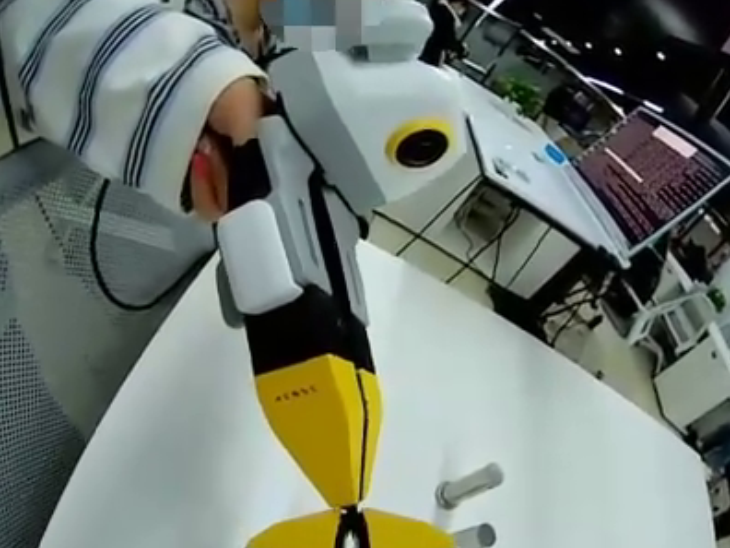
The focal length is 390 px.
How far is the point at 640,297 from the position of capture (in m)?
1.734

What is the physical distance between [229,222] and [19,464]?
0.799ft

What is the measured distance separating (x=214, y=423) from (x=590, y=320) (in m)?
2.416

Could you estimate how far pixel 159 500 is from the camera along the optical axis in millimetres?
200

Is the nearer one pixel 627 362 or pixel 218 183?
pixel 218 183

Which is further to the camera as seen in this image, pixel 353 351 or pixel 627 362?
pixel 627 362

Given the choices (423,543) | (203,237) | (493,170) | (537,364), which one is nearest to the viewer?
(423,543)

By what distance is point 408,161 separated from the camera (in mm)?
157

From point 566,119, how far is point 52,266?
5434 millimetres

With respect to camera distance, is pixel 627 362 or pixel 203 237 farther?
pixel 627 362

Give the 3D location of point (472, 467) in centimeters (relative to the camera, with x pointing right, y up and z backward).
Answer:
(11.0, -18.5, -34.0)

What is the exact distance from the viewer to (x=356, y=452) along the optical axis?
0.104m

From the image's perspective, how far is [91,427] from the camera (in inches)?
9.62

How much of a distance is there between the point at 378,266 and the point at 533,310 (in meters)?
0.469

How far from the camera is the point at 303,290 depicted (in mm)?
111

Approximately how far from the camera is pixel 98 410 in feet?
0.834

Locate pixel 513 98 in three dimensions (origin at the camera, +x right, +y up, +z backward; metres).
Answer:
(1.087, 1.310, -2.520)

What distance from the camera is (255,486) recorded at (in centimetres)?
24.1

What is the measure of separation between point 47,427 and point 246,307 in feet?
0.779

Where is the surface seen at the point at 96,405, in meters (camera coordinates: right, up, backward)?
(-0.221, -0.100, -0.254)

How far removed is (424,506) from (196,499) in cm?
18.9

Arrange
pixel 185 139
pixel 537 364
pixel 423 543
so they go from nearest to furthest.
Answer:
pixel 423 543 → pixel 185 139 → pixel 537 364

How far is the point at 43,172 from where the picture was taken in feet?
0.651
